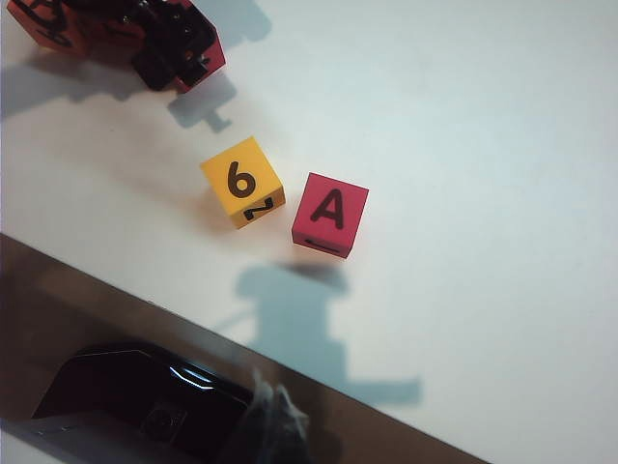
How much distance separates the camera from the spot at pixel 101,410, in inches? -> 37.1 inches or so.
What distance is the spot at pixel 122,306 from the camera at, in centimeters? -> The spot at pixel 122,306 sits about 111.0 centimeters away.
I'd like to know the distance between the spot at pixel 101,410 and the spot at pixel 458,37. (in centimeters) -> Somewhere around 96.9 centimeters.
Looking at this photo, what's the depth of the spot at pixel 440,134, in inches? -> Roughly 16.5 inches.
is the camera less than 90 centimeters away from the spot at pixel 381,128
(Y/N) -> Y
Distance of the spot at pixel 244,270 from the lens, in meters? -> Close to 0.387 meters.
